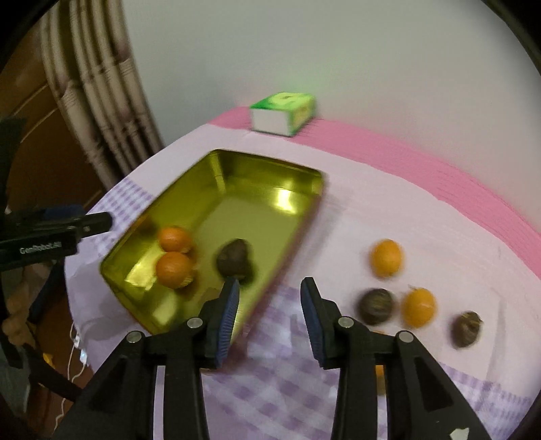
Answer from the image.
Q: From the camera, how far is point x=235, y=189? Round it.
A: 29 cm
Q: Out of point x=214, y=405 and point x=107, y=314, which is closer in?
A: Point x=214, y=405
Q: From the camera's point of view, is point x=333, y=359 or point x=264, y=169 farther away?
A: Point x=264, y=169
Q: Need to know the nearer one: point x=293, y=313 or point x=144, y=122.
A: Point x=293, y=313
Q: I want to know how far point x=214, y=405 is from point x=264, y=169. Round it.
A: 28 cm
